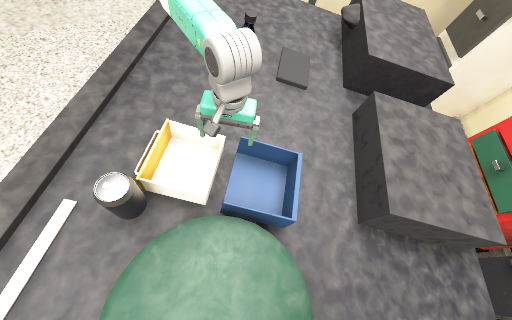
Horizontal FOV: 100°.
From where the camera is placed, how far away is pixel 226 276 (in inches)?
18.57

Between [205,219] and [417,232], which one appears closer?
[205,219]

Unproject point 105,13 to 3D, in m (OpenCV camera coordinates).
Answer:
(-1.388, -1.351, 1.977)

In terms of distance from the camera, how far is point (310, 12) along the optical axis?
4.135ft

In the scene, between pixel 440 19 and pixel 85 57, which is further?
pixel 440 19

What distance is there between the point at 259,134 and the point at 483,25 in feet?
6.839

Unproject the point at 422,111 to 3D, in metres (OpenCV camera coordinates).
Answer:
(0.639, -0.186, 0.822)

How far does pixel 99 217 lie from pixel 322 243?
613 mm

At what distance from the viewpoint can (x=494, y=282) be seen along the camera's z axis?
1212 millimetres

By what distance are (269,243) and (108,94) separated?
0.670m

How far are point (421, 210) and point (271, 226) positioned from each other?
42.6cm

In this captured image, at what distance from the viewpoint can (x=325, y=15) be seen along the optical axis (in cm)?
128.4

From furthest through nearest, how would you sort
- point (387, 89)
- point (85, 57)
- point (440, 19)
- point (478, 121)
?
1. point (440, 19)
2. point (478, 121)
3. point (85, 57)
4. point (387, 89)

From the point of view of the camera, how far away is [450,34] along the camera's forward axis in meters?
1.864

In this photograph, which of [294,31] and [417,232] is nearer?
[417,232]

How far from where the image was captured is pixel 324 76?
3.323 feet

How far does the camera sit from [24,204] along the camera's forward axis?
499mm

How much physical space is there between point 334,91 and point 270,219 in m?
0.698

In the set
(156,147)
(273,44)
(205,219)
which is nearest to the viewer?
(205,219)

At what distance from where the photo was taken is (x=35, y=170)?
0.536m

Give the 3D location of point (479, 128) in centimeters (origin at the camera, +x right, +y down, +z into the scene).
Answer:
(206.1, -29.0, 197.6)

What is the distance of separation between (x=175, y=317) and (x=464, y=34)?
2620 millimetres

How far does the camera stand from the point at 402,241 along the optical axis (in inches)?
27.77
